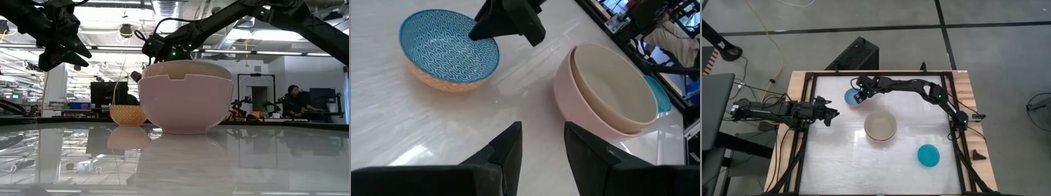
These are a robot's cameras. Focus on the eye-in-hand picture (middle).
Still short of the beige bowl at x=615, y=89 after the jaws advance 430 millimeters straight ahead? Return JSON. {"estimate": false}
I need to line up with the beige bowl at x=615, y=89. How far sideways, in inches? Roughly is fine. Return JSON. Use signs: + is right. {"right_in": 7}
